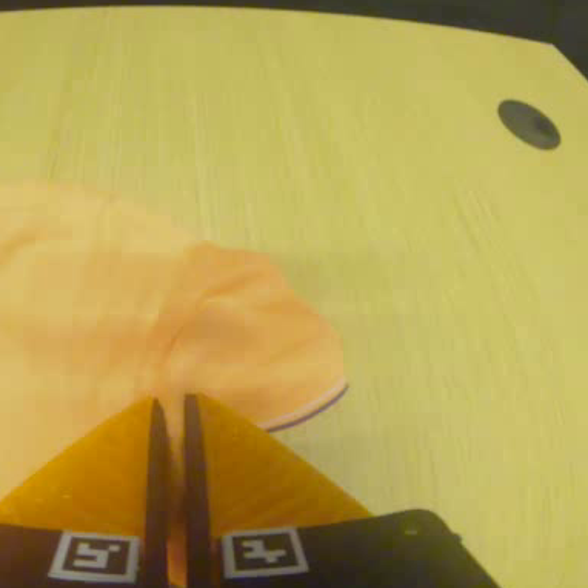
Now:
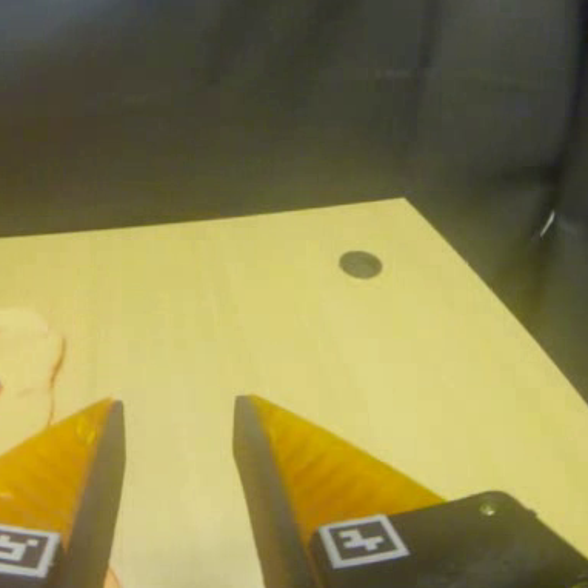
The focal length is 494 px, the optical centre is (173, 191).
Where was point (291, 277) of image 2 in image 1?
[414, 126]
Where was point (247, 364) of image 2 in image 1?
[351, 292]
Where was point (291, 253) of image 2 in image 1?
[407, 85]
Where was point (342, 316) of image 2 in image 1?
[504, 212]
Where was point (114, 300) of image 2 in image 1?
[92, 127]
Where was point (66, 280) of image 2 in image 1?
[13, 87]
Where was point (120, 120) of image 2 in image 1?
out of view
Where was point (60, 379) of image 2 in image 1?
out of view
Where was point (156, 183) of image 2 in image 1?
out of view
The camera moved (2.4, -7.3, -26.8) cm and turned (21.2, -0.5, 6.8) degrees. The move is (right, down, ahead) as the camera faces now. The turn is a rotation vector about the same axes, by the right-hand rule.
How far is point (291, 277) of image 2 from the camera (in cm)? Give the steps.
In image 1: (414, 126)
Lens distortion: too large to triangulate
Estimated depth ~ 57.1 cm
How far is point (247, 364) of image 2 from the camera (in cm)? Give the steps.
In image 1: (351, 292)
Lens distortion: too large to triangulate
Estimated depth ~ 45.1 cm
